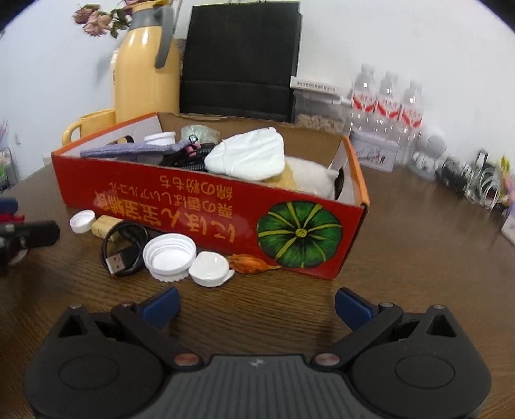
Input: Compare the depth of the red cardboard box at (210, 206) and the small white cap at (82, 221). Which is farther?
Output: the small white cap
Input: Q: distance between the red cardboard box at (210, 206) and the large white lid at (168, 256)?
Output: 4.8 cm
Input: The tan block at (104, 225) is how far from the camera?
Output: 19.0 cm
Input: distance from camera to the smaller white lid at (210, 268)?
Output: 16.6 cm
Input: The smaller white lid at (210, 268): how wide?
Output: 2.8 cm
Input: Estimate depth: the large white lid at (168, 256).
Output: 16.6 cm
